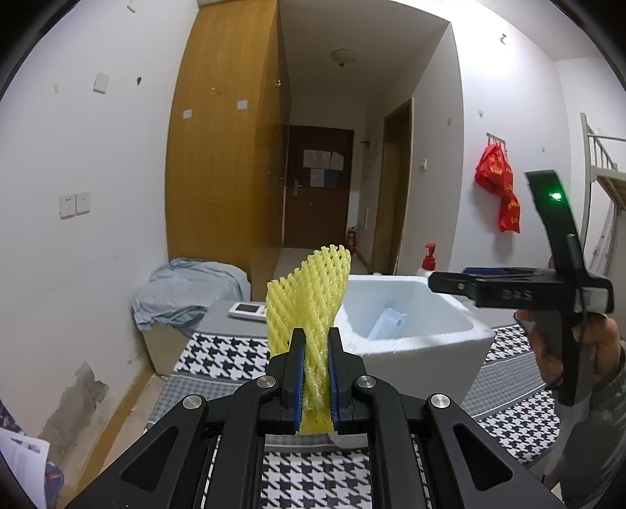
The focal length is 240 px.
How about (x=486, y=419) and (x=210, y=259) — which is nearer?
(x=486, y=419)

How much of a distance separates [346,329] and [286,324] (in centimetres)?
9.0

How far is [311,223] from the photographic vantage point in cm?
391.6

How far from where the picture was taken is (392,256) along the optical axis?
2589mm

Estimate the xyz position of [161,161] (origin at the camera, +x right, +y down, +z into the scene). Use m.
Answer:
(-0.930, -0.672, 1.130)

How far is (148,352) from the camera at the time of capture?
3.676 ft

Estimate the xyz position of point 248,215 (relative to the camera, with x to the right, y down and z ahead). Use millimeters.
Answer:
(-387, -333, 1347)

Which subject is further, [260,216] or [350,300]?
[260,216]

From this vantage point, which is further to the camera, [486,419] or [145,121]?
[145,121]

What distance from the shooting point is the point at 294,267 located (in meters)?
3.156

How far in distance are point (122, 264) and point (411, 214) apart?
2151mm

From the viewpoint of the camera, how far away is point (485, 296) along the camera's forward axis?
0.447 feet

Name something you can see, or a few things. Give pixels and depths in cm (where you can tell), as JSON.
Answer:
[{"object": "white foam box", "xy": [423, 345], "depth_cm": 18.6}, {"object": "tall brown wooden cupboard", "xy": [223, 157], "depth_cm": 121.5}, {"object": "folded blue face mask", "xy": [387, 323], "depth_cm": 32.1}, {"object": "yellow foam net sleeve", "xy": [309, 298]}]

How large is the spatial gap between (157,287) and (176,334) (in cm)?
29.6

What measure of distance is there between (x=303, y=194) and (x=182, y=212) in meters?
2.671

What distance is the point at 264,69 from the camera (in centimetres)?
105.8

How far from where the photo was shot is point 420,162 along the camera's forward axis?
1758 mm

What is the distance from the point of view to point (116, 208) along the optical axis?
80.7cm
